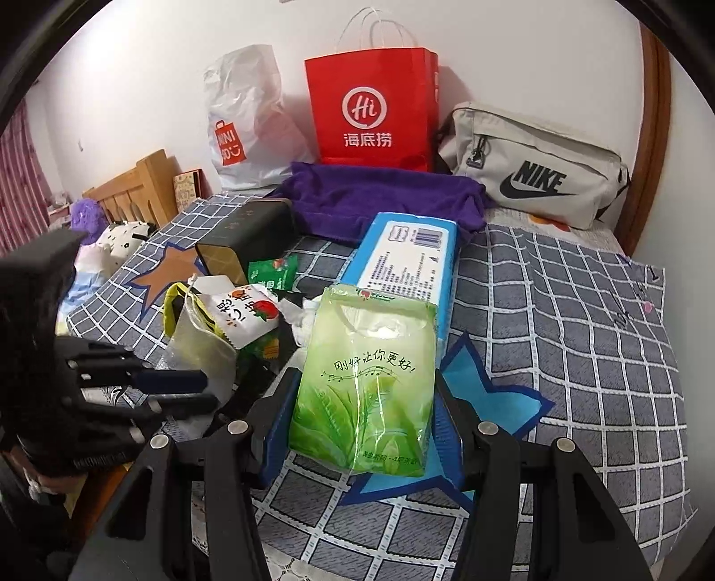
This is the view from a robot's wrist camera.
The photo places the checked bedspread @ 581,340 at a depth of 8.4 in.
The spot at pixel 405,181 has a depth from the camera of 18.1 in.
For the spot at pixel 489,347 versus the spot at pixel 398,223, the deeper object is the spot at pixel 398,223.
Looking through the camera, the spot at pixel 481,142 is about 14.9 in away.
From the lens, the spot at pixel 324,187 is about 19.3 in away.
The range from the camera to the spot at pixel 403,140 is 16.8 in.
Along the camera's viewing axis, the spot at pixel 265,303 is 8.5 in out.
